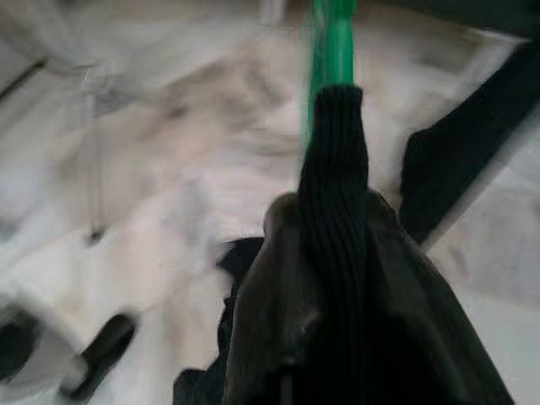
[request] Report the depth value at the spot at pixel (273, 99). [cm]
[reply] The depth of the spot at pixel (273, 99) is 100.8 centimeters.
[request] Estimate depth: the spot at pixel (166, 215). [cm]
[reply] Along the camera's viewing axis, the spot at pixel (166, 215) is 83.0 centimeters out.
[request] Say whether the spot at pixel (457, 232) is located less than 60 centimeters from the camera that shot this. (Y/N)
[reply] N
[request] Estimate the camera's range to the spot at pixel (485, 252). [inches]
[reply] The distance from the camera to the spot at pixel (485, 252) is 32.9 inches.
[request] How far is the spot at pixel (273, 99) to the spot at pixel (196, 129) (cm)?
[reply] The spot at pixel (273, 99) and the spot at pixel (196, 129) are 24.7 centimeters apart.
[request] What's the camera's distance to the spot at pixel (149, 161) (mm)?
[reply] The spot at pixel (149, 161) lies at roughly 893 millimeters from the camera.
